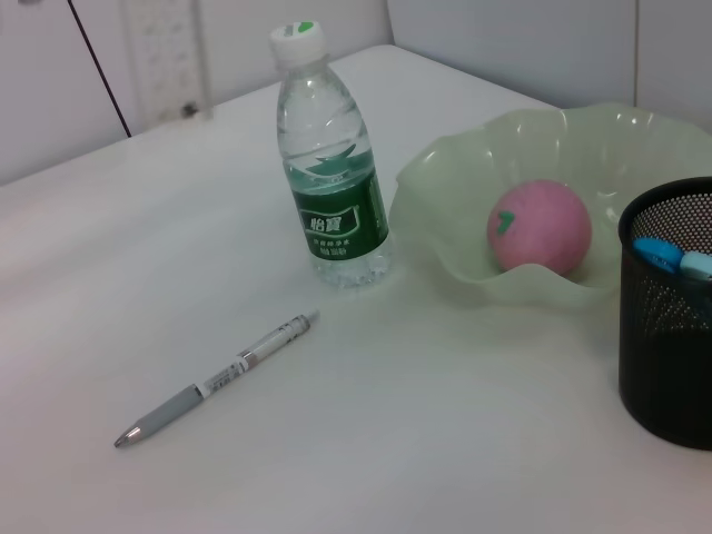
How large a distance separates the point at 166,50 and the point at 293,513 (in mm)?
620

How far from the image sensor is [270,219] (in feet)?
1.910

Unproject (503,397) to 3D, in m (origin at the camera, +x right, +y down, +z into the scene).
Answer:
(0.077, 0.071, 0.372)

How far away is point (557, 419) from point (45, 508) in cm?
28.2

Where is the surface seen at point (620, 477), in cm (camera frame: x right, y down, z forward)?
(12.0, 9.8, 31.9)

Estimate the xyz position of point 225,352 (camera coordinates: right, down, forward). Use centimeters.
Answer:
(-9.2, 5.6, 45.1)

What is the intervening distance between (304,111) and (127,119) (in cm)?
48.0

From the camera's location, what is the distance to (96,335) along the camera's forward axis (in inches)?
19.52

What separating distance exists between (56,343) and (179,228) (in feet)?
0.494

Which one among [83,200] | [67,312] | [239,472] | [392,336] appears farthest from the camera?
[83,200]

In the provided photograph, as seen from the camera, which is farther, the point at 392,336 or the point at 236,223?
the point at 236,223

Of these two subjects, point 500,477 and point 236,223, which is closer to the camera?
point 500,477

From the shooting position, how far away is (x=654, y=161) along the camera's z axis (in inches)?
18.40

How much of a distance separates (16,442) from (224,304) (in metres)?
0.158

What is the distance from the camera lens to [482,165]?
51.4 cm

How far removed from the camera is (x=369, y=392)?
39.6 centimetres

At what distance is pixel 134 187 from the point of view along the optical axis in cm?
69.1

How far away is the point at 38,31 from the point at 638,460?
0.707m

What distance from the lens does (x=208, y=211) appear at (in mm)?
616

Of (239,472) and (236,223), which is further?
(236,223)

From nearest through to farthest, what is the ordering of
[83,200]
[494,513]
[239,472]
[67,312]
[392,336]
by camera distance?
[494,513], [239,472], [392,336], [67,312], [83,200]

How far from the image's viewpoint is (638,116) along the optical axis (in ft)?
1.592

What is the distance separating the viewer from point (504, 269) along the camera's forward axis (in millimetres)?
447
